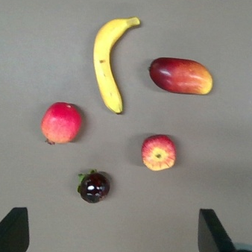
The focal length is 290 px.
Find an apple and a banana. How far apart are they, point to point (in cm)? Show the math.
Apple: pixel (158, 153), depth ≈ 53.1 cm
Banana: pixel (106, 65), depth ≈ 55.6 cm
Offset across the image ≈ 19.2 cm
Depth offset = 55.6 − 53.1 = 2.5 cm
Straight-line distance = √(offset across the image² + depth offset²) = √(19.2² + 2.5²) = 19.4 cm
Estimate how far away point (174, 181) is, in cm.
60.0
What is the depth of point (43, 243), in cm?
63.0
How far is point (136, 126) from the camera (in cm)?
59.8
